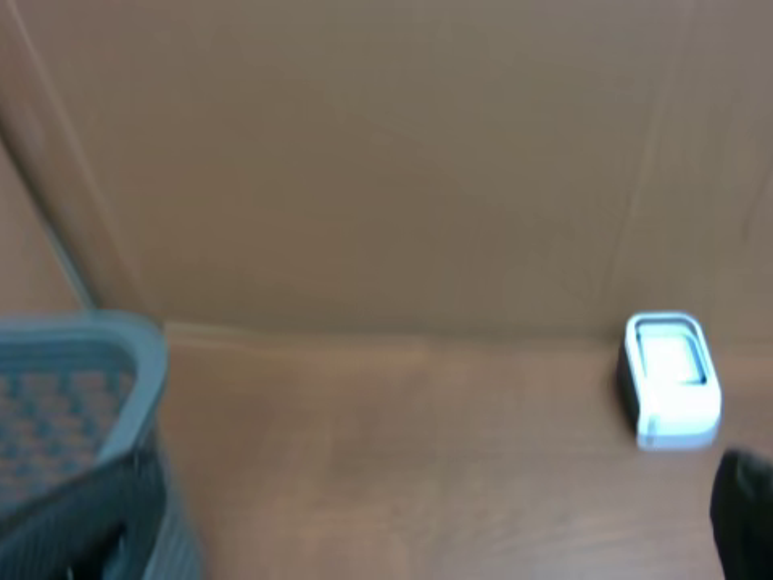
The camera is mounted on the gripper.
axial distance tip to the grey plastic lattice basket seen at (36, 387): 23 centimeters
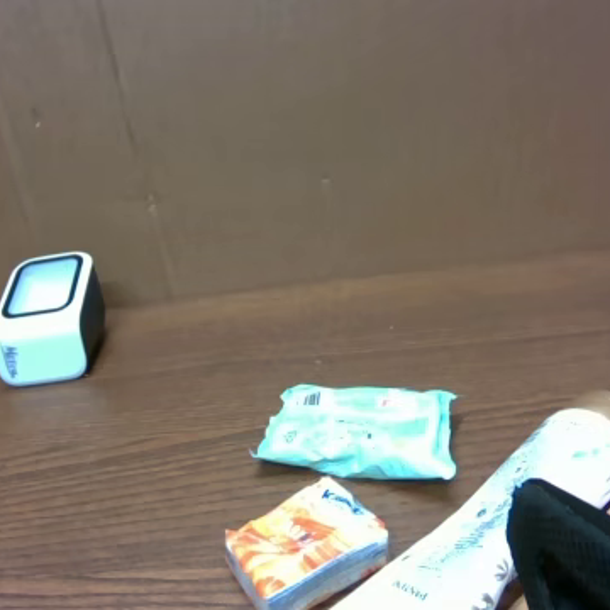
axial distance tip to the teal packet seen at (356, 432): 21 centimeters
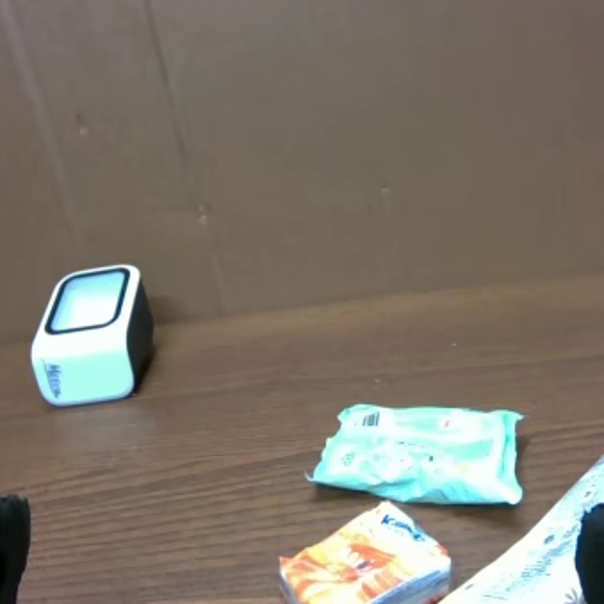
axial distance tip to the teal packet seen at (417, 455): 21 centimeters
